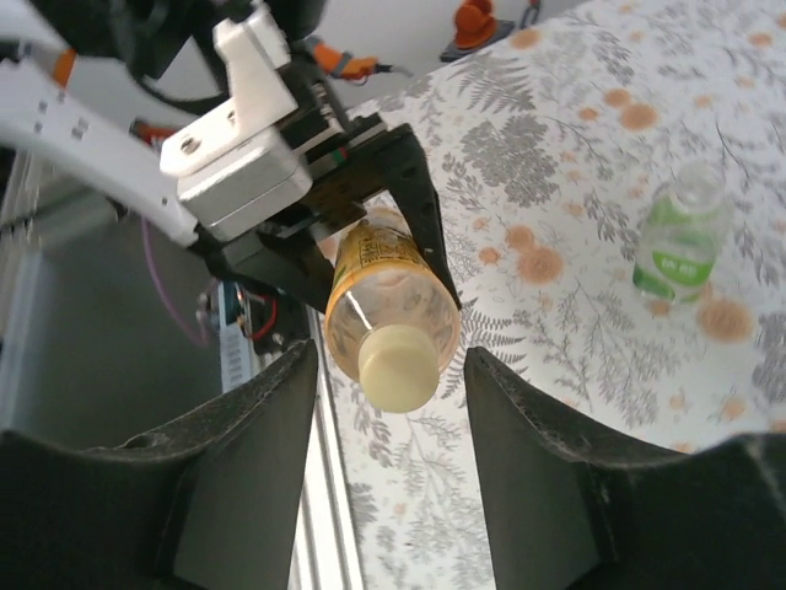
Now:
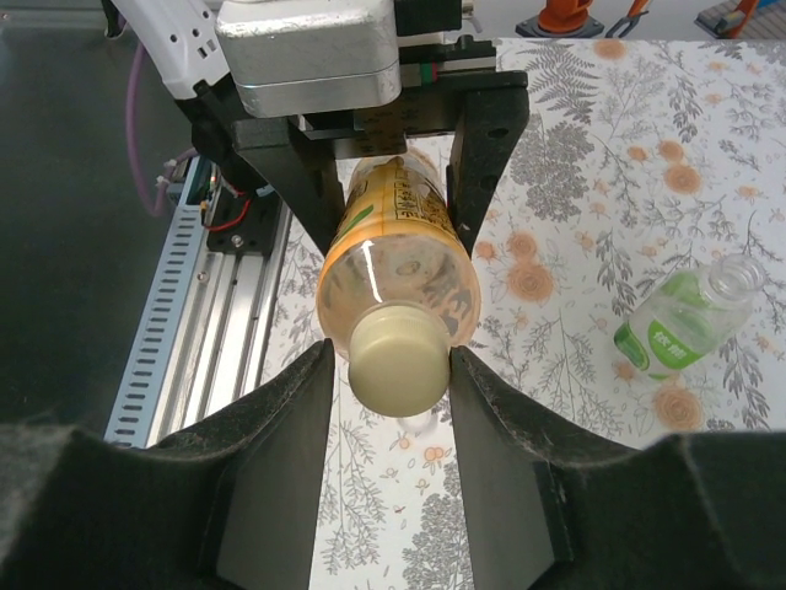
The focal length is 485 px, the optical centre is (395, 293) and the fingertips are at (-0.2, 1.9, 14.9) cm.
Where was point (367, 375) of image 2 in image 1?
[374, 386]
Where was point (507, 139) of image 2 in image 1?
[419, 173]
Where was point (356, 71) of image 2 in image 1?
[275, 184]
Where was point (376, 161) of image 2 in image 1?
[347, 230]
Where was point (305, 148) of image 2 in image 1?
[280, 245]
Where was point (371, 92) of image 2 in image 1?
[292, 191]
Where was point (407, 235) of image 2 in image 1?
[370, 275]
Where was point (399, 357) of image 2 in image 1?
[391, 364]
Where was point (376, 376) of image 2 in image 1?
[380, 385]
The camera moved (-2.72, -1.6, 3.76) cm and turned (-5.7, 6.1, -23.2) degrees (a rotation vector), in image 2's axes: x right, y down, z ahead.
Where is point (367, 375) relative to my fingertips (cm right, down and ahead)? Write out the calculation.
Match in image 1: (374, 386)
Lens distortion: small
Without the rotation = (374, 386) rotated by (5.7, -6.1, 23.2) degrees = (298, 313)
Disparity in x = 298 - 367 = -69 px
Pixels from centre = 298 - 395 = -97 px
Depth = (focal length · move right - pixels from centre · move ahead) / disparity = (485 · (-2.72) - (-97) · 3.76) / (-69) = (-1319.2 - (-364.72)) / (-69) = -954.48 / (-69) = 13.8 cm
Right of the camera = (x - centre x) · depth / focal length = (367 - 395) · 13.8 / 485 = -0.8 cm
Down from the camera = (y - centre y) · depth / focal length = (375 - 293) · 13.8 / 485 = 2.3 cm
Offset = (right, down, depth) - fingertips = (-0.8, 2.3, 13.8) - (-0.2, 1.9, 14.9) = (-0.6, 0.4, -1.1) cm
Is that point where the fingertips would close? yes
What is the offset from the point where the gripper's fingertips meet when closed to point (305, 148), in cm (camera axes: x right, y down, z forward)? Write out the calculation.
Match in image 1: (280, 245)
Lens distortion: small
Without the rotation = (280, 245) rotated by (5.7, -6.1, 23.2) degrees = (262, 140)
Disparity in x = 262 - 305 = -43 px
Pixels from centre = 262 - 395 = -133 px
Depth = (focal length · move right - pixels from centre · move ahead) / disparity = (485 · (-2.72) - (-133) · 3.76) / (-43) = (-1319.2 - (-500.08)) / (-43) = -819.12 / (-43) = 19.0 cm
Right of the camera = (x - centre x) · depth / focal length = (305 - 395) · 19.0 / 485 = -3.5 cm
Down from the camera = (y - centre y) · depth / focal length = (148 - 293) · 19.0 / 485 = -5.7 cm
Offset = (right, down, depth) - fingertips = (-3.5, -5.7, 19.0) - (-0.2, 1.9, 14.9) = (-3.3, -7.6, 4.1) cm
Is that point where the fingertips would close? no
